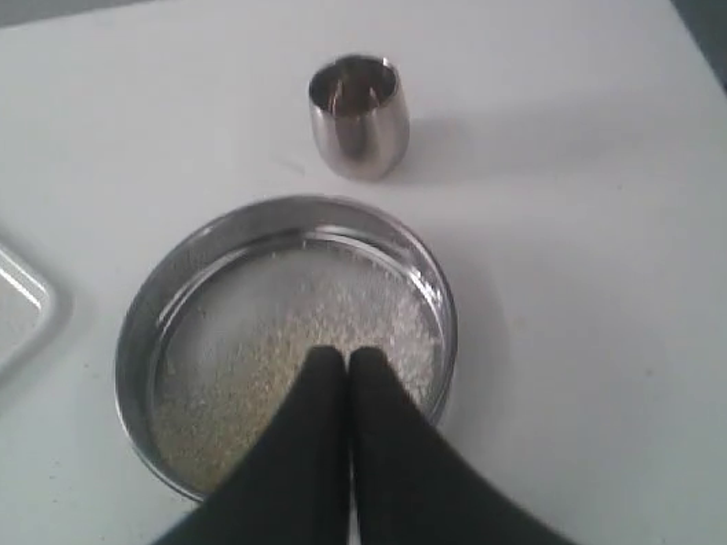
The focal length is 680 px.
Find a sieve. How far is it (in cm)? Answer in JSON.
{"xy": [287, 331], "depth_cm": 46.0}
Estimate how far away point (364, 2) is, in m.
0.680
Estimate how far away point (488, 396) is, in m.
0.415
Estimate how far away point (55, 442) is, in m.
0.435
